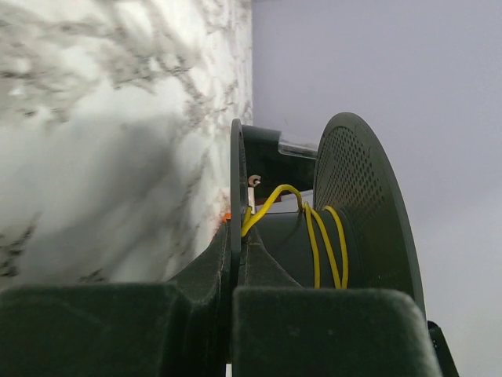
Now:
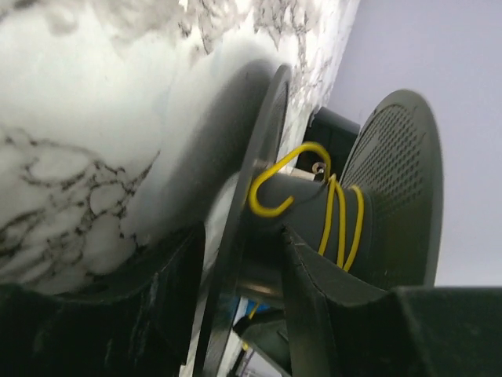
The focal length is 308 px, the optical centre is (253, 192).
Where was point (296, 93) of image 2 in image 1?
[200, 122]
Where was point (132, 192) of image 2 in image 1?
[18, 252]
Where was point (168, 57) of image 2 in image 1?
[17, 137]
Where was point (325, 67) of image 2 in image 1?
[231, 90]
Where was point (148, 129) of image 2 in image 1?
[17, 197]
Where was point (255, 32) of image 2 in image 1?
[117, 89]
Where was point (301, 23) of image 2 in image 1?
[176, 65]
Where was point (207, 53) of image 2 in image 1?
[63, 121]
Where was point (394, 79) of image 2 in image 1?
[305, 82]
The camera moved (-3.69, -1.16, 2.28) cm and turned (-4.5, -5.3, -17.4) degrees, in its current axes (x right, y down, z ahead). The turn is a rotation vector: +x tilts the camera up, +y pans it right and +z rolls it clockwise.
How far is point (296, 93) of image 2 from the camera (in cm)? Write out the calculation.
Match in image 1: (200, 122)
Lens distortion: small
With the camera's turn undone = (200, 122) rotated by (4.5, 5.3, 17.4) degrees = (255, 88)
Parallax in x = 255 - 296 = -41 px
Pixels from centre = 255 - 253 = 2 px
Depth = (focal length * move right - pixels from centre * move ahead) / parallax = (308 * (-3.69) - 2 * 2.28) / (-41) = (-1136.52 - 4.56) / (-41) = -1141.08 / (-41) = 27.8 cm
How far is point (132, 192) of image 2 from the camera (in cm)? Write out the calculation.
Match in image 1: (18, 252)
Lens distortion: small
With the camera's turn undone = (18, 252) rotated by (4.5, 5.3, 17.4) degrees = (58, 161)
Parallax in x = 58 - 132 = -74 px
Pixels from centre = 58 - 253 = -195 px
Depth = (focal length * move right - pixels from centre * move ahead) / parallax = (308 * (-3.69) - (-195) * 2.28) / (-74) = (-1136.52 - (-444.6)) / (-74) = -691.92 / (-74) = 9.4 cm
